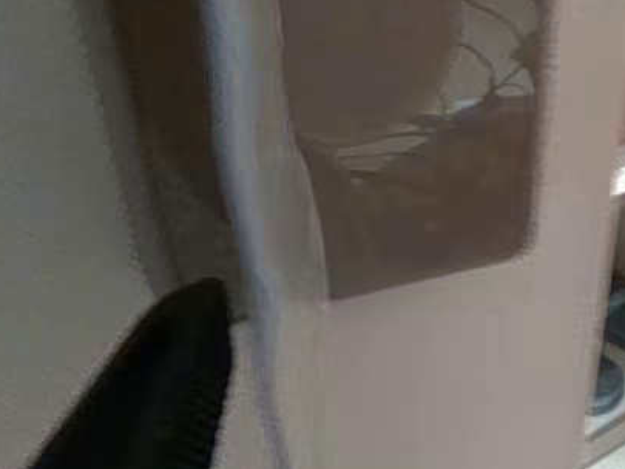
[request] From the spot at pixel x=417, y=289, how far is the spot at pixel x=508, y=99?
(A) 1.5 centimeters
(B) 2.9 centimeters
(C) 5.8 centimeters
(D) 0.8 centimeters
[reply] C
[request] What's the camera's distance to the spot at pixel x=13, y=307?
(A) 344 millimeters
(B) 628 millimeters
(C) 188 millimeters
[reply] C
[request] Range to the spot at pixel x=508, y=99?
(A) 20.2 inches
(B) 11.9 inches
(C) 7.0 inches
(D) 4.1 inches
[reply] C
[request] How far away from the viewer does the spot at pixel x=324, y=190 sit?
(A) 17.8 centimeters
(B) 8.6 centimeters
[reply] A
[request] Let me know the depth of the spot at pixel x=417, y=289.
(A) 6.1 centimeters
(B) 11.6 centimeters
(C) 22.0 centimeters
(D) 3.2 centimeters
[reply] C
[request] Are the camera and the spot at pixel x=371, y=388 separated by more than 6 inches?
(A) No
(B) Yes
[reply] B
